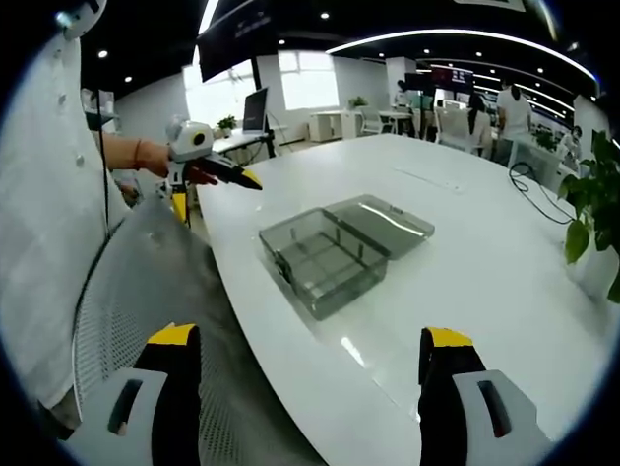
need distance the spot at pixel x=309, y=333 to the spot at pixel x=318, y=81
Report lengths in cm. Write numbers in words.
Five hundred ninety centimetres

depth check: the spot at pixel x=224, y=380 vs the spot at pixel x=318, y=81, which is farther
The spot at pixel x=318, y=81

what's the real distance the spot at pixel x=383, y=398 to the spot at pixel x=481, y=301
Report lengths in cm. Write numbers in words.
Eighteen centimetres

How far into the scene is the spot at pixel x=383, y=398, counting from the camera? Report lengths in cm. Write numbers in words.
Fourteen centimetres

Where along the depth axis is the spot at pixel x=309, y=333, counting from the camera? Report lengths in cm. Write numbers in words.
Twenty-two centimetres

